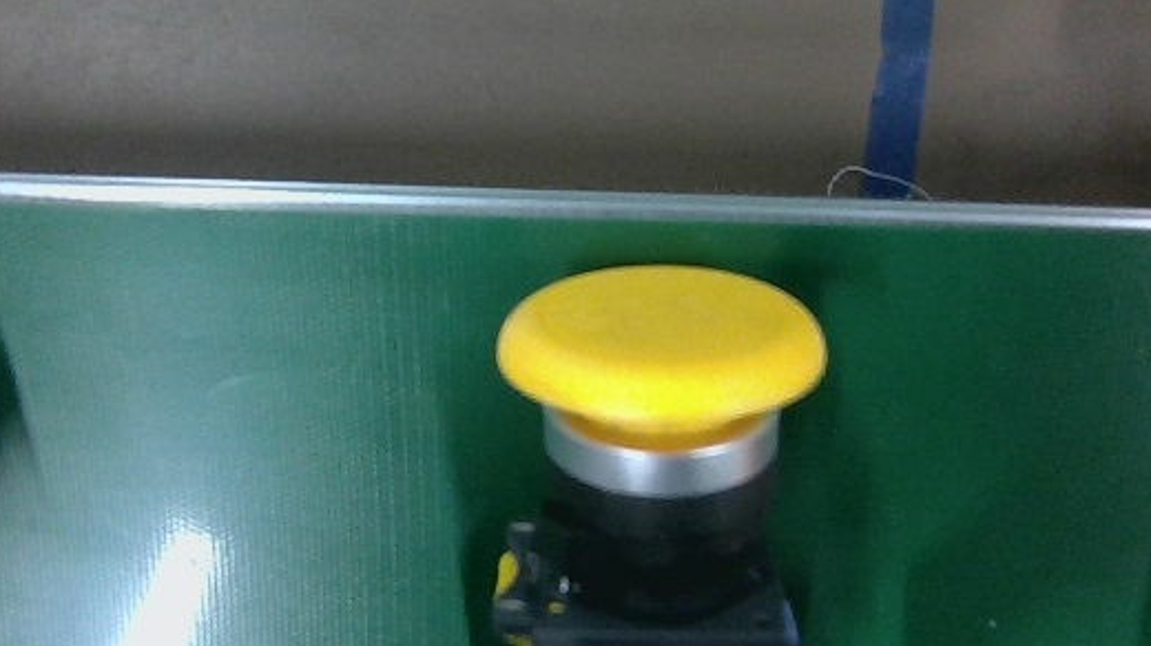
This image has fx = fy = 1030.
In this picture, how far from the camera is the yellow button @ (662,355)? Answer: 5.1 in
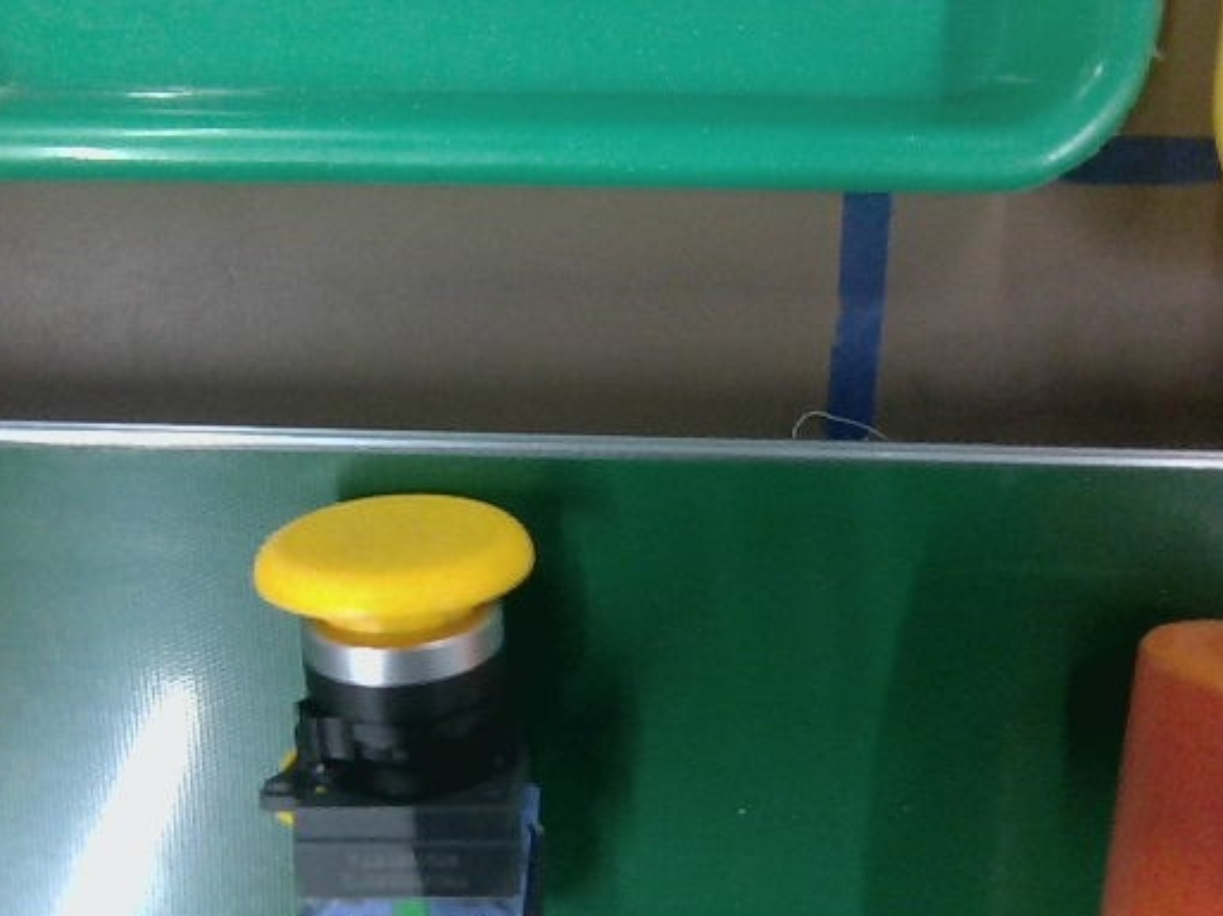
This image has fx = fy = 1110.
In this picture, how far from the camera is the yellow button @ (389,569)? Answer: 5.9 in
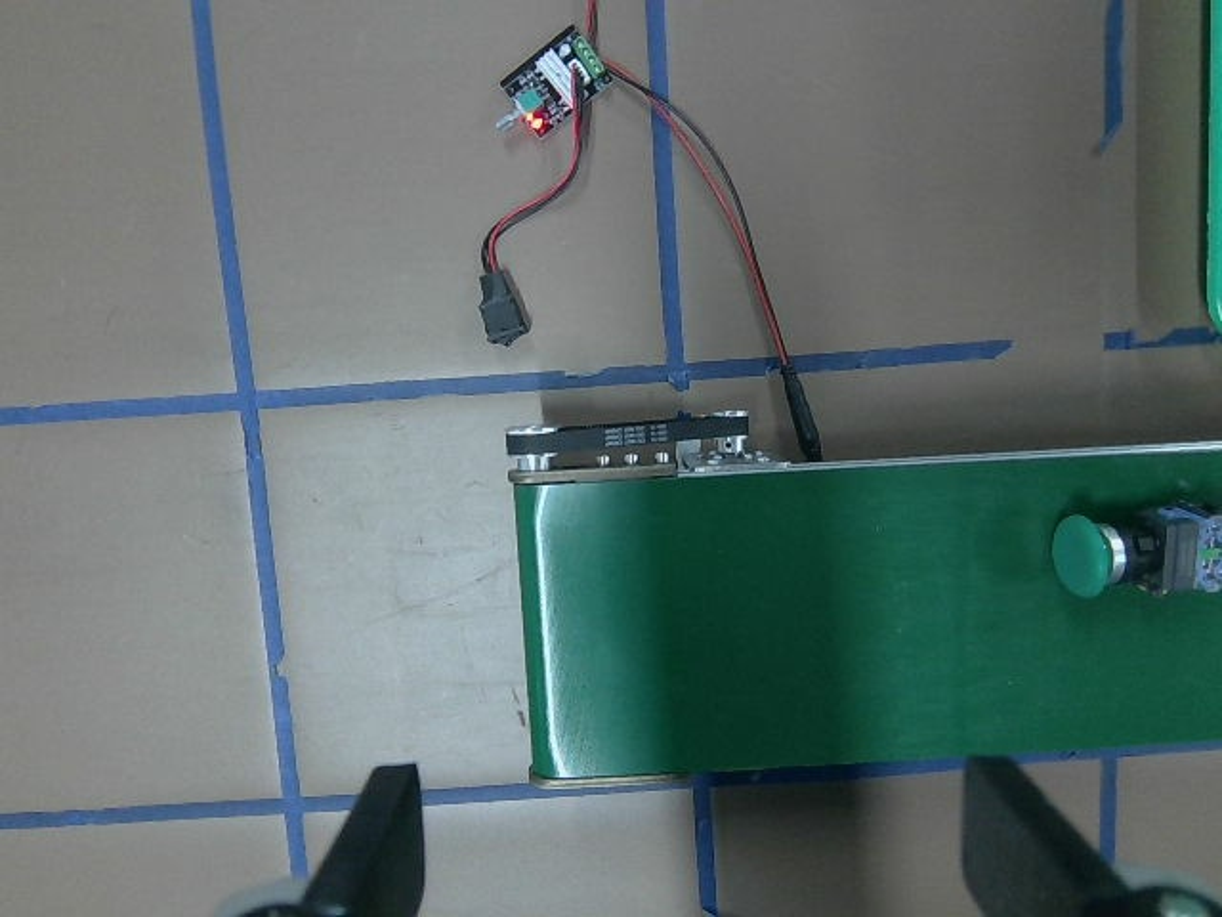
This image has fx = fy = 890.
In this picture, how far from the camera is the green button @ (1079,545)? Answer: 16.5 in
